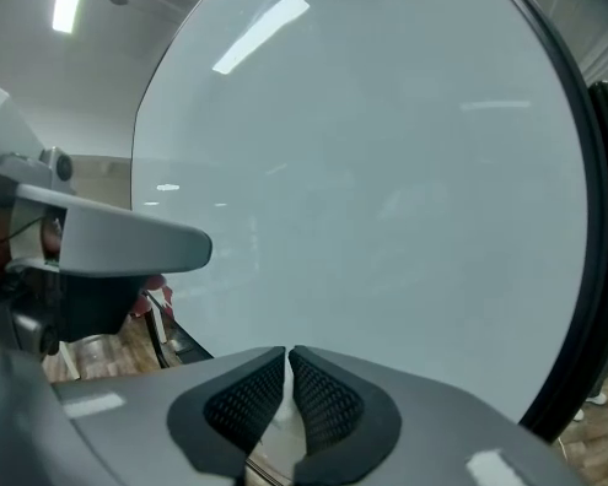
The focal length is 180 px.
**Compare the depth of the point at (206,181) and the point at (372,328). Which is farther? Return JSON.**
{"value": "point at (206,181)"}

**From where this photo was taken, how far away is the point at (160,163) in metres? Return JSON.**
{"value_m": 0.359}

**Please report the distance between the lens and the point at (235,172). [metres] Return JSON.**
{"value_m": 0.192}

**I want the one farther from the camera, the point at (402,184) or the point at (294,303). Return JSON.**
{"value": "point at (294,303)"}

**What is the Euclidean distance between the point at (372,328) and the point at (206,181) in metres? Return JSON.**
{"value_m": 0.257}

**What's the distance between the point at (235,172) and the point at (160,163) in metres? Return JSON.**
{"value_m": 0.337}

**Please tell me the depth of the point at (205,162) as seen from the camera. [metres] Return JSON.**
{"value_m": 0.228}

